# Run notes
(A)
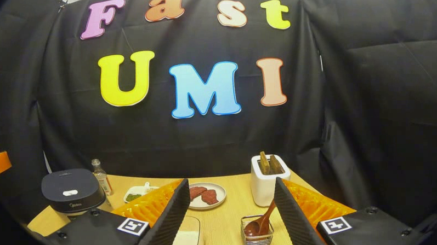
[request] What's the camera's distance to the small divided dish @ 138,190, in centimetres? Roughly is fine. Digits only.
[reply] 69
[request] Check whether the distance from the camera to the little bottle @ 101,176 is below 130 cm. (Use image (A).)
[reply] yes
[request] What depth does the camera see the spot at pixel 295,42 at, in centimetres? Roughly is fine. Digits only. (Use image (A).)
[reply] 101
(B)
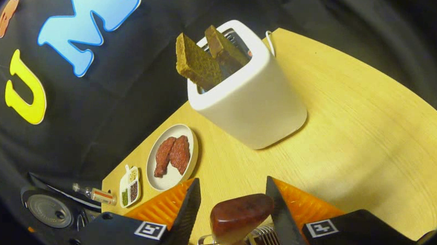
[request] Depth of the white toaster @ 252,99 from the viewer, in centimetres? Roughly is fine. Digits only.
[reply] 20
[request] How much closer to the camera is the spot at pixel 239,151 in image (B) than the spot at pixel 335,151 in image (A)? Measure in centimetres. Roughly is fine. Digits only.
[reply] 58
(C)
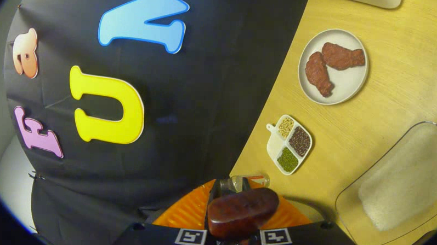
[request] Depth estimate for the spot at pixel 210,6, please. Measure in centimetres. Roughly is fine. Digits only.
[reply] 44
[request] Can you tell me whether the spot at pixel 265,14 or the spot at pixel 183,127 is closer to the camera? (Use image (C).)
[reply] spot at pixel 265,14
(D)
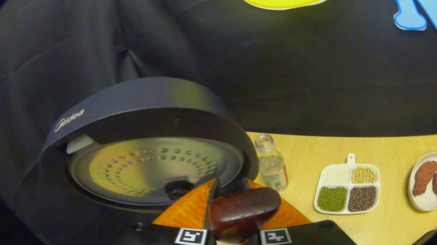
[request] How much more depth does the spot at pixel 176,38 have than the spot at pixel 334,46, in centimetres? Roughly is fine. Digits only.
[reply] 18
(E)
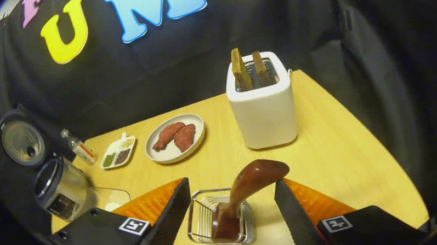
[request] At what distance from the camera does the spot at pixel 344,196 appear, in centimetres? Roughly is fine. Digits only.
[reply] 20
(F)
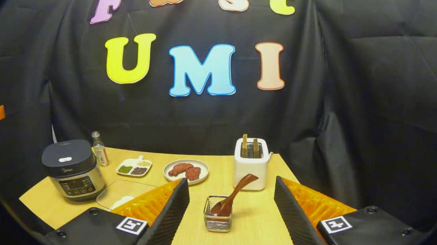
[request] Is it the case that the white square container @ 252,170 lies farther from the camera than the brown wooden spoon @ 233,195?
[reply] yes
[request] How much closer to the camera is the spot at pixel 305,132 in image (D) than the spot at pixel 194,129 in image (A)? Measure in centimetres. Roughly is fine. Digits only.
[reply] 37
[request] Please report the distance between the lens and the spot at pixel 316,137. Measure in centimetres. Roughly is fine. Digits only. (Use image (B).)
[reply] 24
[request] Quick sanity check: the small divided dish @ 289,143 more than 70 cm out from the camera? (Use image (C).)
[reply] no
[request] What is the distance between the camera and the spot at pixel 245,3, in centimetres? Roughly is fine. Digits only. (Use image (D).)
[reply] 35
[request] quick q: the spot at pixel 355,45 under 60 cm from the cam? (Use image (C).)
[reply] yes
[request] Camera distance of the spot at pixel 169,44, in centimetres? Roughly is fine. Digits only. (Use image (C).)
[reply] 48
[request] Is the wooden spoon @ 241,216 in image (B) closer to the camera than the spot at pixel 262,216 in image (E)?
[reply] yes
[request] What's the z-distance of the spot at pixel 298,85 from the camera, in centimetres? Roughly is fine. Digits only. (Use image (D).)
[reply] 44
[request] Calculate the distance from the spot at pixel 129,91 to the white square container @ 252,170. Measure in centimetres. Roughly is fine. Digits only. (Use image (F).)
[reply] 81
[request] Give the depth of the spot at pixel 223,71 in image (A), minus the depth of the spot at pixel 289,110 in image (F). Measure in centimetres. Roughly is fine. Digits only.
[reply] -14
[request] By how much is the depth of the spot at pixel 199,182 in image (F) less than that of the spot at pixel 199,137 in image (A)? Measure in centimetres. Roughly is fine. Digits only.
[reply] 22
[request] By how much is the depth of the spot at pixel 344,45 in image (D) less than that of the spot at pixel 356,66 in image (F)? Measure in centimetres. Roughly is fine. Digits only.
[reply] 37
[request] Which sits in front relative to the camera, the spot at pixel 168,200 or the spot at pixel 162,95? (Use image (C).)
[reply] spot at pixel 162,95
